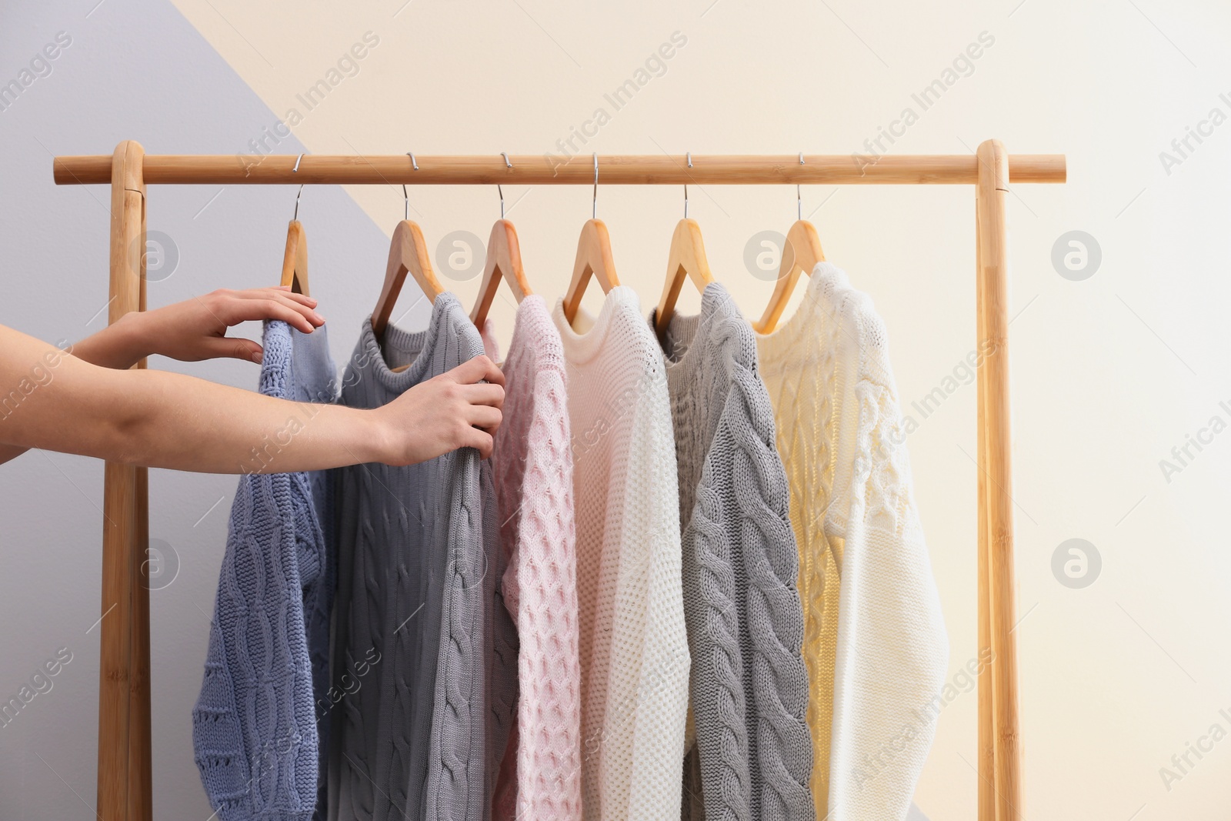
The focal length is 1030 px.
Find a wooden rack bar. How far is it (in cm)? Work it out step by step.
Location: (563, 168)
Edge pixels: (53, 168), (1058, 168)
Apparent size = 1058 - 53 = 1005 px
Actual size ~ 130.7 cm
Distance from the camera = focal length * actual size / apparent size = 1030 * 130.7 / 1005 = 134.0 cm
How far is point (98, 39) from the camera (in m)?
1.776
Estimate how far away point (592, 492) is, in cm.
124.4
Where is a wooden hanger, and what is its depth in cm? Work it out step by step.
Location: (591, 258)
Edge pixels: (572, 324), (597, 155)
Apparent size = sqrt((597 - 572)**2 + (324 - 155)**2) = 171 px
Actual size ~ 21.6 cm
Distance from the camera = focal length * actual size / apparent size = 1030 * 21.6 / 171 = 130.1 cm
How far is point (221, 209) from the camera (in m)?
1.787
